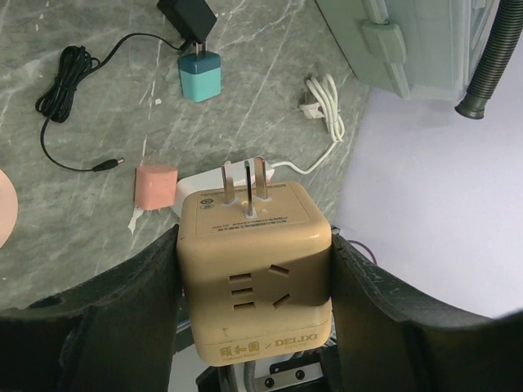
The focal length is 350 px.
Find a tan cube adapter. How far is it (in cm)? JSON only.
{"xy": [253, 241], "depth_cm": 12.2}
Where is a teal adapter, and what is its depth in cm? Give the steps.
Pixel: (198, 64)
Endpoints: (198, 51), (201, 100)
Size in pixels = √((201 − 198)² + (100 − 51)²) = 49 px
Real size ≈ 5.1 cm
Depth = focal length × real size / size in pixels = 350 × 5.1 / 49 = 36.4 cm
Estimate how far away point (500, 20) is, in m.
0.576
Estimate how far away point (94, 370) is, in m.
0.063
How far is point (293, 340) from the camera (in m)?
0.140
